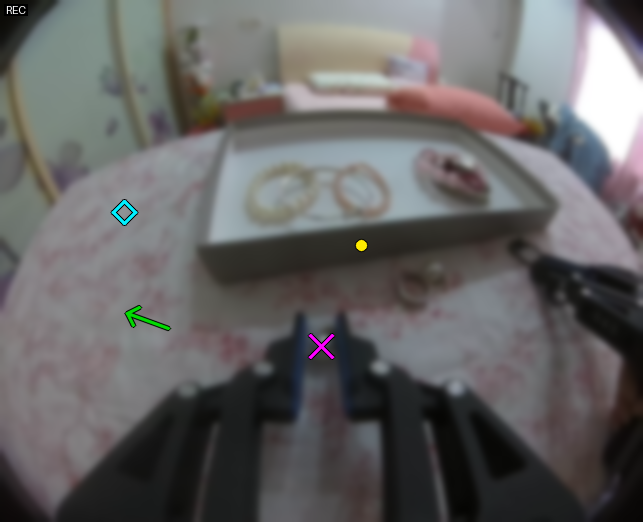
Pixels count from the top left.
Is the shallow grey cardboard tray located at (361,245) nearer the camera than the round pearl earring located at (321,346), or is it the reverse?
The round pearl earring
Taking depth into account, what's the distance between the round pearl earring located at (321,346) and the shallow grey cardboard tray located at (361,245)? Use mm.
Approximately 61 mm
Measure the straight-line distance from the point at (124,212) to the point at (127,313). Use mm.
Approximately 135 mm
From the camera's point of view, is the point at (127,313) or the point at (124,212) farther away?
The point at (124,212)
